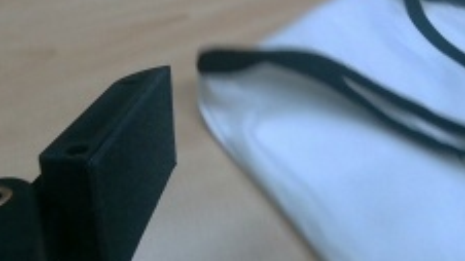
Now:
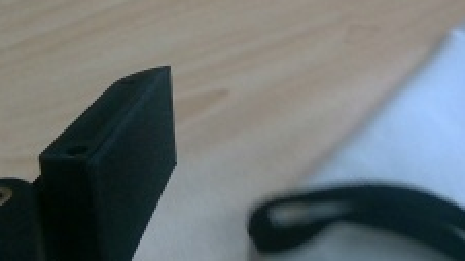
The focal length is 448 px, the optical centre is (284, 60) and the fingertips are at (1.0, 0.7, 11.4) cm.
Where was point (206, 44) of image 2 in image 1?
out of view
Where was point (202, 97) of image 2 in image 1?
[167, 19]
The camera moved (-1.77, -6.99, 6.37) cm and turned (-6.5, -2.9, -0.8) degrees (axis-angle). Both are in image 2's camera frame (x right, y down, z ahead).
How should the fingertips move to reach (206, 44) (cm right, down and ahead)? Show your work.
In image 1: out of view, so can't triangulate
Depth ≈ 21.1 cm
Right of the camera = (x - centre x) × depth / focal length = (206 - 284) × 21.1 / 448 = -3.7 cm
Down from the camera = (y - centre y) × depth / focal length = (44 - 60) × 21.1 / 448 = -0.8 cm
From the fingertips = (right, down, depth) - fingertips = (-3.7, -0.8, 21.1) - (1.0, 0.7, 11.4) = (-4.7, -1.5, 9.7) cm
If I closed now, would that point be between the fingertips? no
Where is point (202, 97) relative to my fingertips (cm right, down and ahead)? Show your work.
In image 1: (167, 19)
Lens distortion: small
With the camera's turn undone = (167, 19) rotated by (6.5, 2.9, 0.8) degrees = (190, -34)
Disparity in y = -34 - 97 = -131 px
Pixels from centre = -34 - 60 = -94 px
Depth = (focal length × move down - pixels from centre × move ahead) / disparity = (448 × (-6.99) - (-94) × 6.37) / (-131) = (-3131.52 - (-598.78)) / (-131) = -2532.74 / (-131) = 19.3 cm
Right of the camera = (x - centre x) × depth / focal length = (202 - 284) × 19.3 / 448 = -3.5 cm
Down from the camera = (y - centre y) × depth / focal length = (97 - 60) × 19.3 / 448 = 1.6 cm
From the fingertips = (right, down, depth) - fingertips = (-3.5, 1.6, 19.3) - (1.0, 0.7, 11.4) = (-4.5, 0.9, 7.9) cm
If I closed now, would that point be between the fingertips? no
